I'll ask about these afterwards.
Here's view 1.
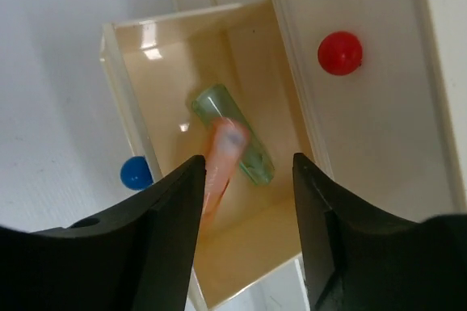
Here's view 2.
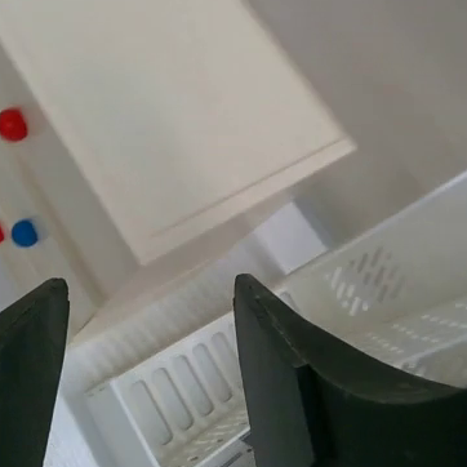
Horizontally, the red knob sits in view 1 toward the right.
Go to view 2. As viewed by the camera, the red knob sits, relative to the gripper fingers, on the left.
